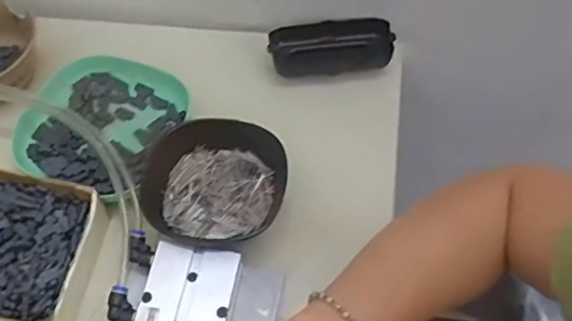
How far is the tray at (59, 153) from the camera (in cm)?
53.4
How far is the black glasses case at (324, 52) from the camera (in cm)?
55.7
